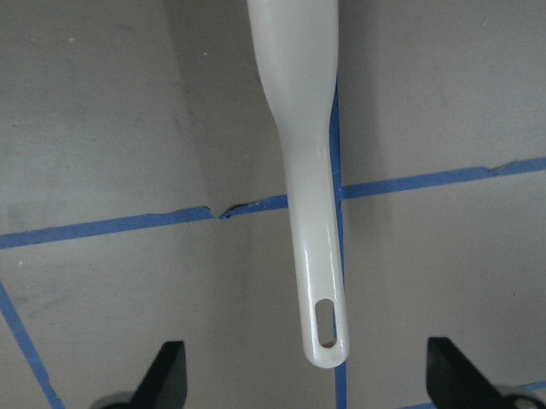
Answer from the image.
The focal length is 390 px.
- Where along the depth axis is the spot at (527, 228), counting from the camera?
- 11.7 inches
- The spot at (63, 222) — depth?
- 10.0 inches
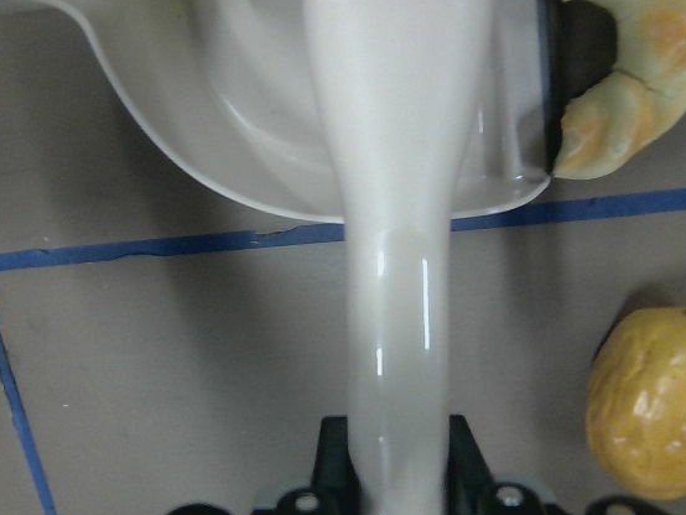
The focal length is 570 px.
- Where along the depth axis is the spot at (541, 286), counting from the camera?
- 10.8 inches
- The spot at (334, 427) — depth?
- 5.9 inches
